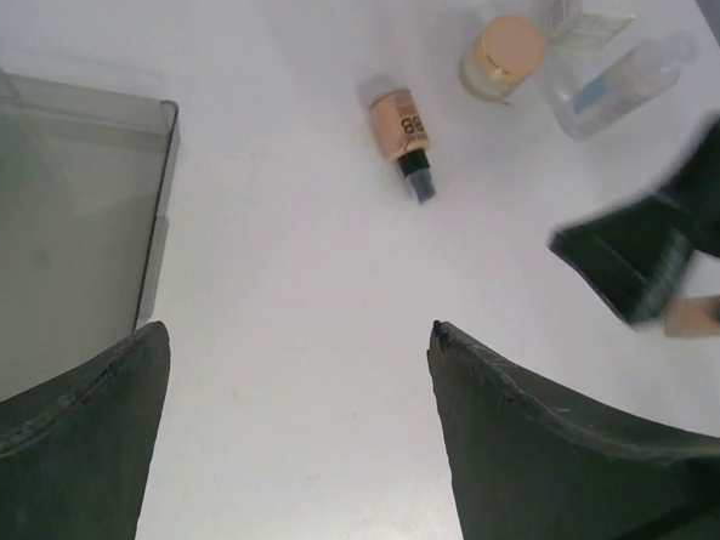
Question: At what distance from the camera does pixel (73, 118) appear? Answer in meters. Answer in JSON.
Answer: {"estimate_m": 0.382}

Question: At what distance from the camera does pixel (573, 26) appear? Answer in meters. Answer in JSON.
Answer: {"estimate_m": 0.487}

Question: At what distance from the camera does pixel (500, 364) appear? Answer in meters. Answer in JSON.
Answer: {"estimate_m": 0.111}

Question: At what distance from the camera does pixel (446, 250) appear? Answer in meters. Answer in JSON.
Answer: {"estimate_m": 0.445}

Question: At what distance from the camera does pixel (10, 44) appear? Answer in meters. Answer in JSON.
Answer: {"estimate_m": 0.379}

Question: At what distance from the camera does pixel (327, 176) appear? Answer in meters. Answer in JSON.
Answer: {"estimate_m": 0.429}

